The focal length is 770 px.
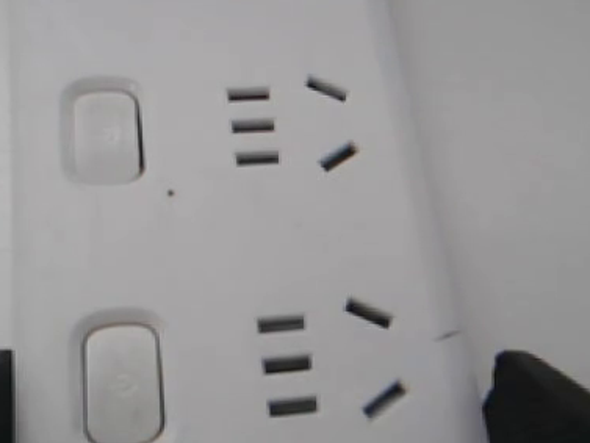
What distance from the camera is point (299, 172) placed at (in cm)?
12.9

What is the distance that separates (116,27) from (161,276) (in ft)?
0.152

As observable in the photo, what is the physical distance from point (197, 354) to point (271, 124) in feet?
0.139

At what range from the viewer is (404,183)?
0.434 ft

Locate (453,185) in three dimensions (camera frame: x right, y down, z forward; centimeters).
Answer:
(3.4, -0.8, 16.7)

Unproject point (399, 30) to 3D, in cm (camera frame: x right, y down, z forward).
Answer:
(2.4, -4.4, 18.1)

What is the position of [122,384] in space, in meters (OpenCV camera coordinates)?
(-0.025, 0.024, 0.112)

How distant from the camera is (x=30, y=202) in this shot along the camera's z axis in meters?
0.120

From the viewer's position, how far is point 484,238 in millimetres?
164

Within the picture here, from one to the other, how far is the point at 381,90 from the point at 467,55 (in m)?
0.051

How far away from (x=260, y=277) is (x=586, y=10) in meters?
0.119

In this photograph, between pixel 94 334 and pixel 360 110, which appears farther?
pixel 360 110

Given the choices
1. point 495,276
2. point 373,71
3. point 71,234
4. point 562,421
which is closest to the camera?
point 562,421

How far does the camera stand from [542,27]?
0.187m

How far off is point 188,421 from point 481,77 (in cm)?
10.9

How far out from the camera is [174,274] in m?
0.119

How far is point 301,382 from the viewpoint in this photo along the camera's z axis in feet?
0.381

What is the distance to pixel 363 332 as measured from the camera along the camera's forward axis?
0.396ft

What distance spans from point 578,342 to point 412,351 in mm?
53

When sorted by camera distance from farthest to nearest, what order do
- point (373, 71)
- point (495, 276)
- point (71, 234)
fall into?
point (495, 276)
point (373, 71)
point (71, 234)

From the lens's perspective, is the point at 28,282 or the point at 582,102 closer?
the point at 28,282

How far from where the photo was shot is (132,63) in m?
0.132

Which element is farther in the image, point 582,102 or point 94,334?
point 582,102
